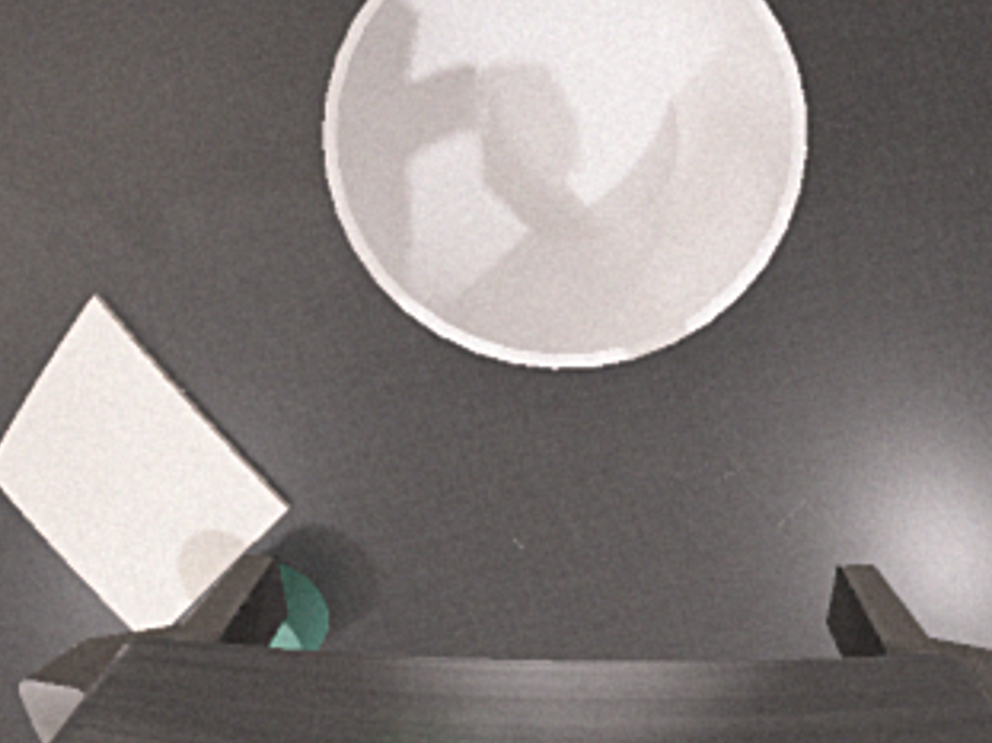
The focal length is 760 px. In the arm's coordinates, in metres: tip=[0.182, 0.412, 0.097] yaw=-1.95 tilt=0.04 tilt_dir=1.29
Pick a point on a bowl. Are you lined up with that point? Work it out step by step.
Bowl: pixel (566, 135)
Where the gripper would land: (577, 423)
Gap right in the picture ≈ -0.004 m
Gap up in the picture ≈ 0.079 m
Picture right, in the arm's axes = (cos(yaw), sin(yaw)) = (cos(-1.95), sin(-1.95)) = (-0.370, -0.929)
Picture up, in the arm's axes = (-sin(yaw), cos(yaw)) = (0.929, -0.370)
Move = gap right · picture right + gap up · picture up = -0.004 · (-0.370, -0.929) + 0.079 · (0.929, -0.370) = (0.075, -0.026) m
New position = tip + move = (0.182, 0.412) + (0.075, -0.026) = (0.257, 0.386) m
Distance to move = √(0.075² + (-0.026)²) = 0.079 m
Lined up (within 0.02 m)? 0.079 ≥ 0.02, so no
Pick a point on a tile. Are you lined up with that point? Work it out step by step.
Tile: pixel (129, 476)
Where the gripper would land: (577, 423)
Gap right in the picture ≈ -0.151 m
Gap up in the picture ≈ -0.020 m
Picture right, in the arm's axes = (cos(yaw), sin(yaw)) = (cos(-1.95), sin(-1.95)) = (-0.370, -0.929)
Picture up, in the arm's axes = (-sin(yaw), cos(yaw)) = (0.929, -0.370)
Move = gap right · picture right + gap up · picture up = -0.151 · (-0.370, -0.929) + (-0.020) · (0.929, -0.370) = (0.037, 0.148) m
New position = tip + move = (0.182, 0.412) + (0.037, 0.148) = (0.219, 0.560) m
Distance to move = √(0.037² + 0.148²) = 0.153 m
Lined up (within 0.02 m)? 0.153 ≥ 0.02, so no
